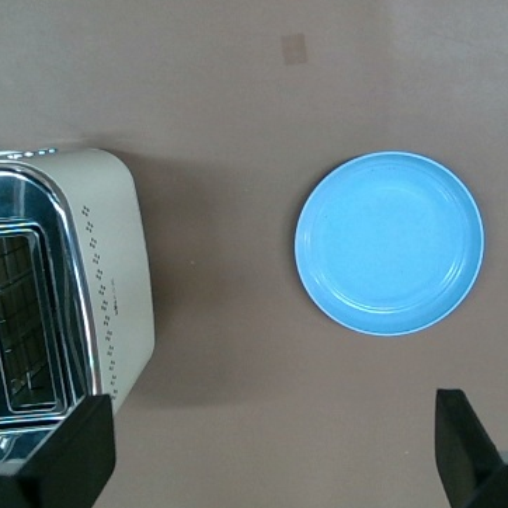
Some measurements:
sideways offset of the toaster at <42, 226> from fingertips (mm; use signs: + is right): -188
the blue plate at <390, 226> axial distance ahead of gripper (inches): 16.5
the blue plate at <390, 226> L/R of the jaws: right
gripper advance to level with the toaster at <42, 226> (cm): 23.4
